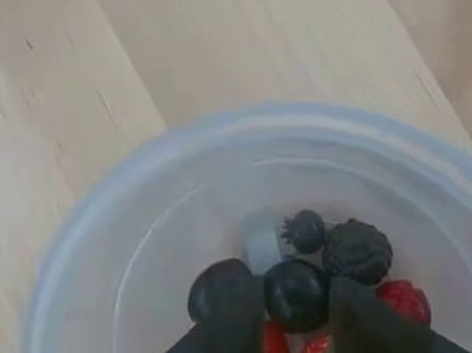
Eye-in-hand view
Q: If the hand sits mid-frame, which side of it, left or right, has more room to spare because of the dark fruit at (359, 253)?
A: left
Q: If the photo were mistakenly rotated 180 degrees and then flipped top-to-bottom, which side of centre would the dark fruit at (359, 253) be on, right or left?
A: left
